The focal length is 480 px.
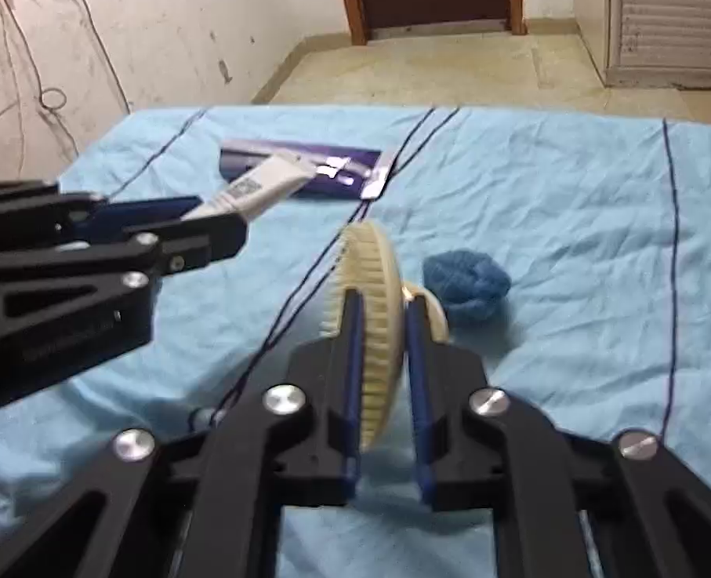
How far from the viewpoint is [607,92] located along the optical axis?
1.574 m

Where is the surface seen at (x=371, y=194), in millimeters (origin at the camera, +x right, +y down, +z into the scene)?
(9, -53, 268)

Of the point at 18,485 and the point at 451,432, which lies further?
the point at 18,485

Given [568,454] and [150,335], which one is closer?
[568,454]

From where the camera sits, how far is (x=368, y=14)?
2213 mm

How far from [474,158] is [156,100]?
55.00 inches

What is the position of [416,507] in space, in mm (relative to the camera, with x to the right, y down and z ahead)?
(20, 76, 154)

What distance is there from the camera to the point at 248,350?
0.717 ft

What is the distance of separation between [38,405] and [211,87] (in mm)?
1690

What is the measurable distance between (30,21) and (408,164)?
44.65 inches

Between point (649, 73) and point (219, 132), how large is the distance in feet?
6.016

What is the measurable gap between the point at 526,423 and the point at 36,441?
23.0 centimetres

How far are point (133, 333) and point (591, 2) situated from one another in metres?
2.087

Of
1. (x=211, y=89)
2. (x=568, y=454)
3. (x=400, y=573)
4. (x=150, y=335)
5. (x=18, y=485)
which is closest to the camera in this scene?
(x=568, y=454)

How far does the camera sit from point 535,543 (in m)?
0.054

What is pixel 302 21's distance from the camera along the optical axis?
89.59 inches

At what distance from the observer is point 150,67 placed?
1310 millimetres

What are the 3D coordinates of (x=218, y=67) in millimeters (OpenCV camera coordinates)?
(-547, -838, 1679)

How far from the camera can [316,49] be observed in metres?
2.369

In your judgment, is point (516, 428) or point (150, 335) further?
point (150, 335)

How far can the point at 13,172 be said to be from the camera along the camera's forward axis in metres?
0.896

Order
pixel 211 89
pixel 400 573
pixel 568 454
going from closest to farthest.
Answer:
1. pixel 568 454
2. pixel 400 573
3. pixel 211 89

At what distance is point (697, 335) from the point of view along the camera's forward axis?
16.7 cm
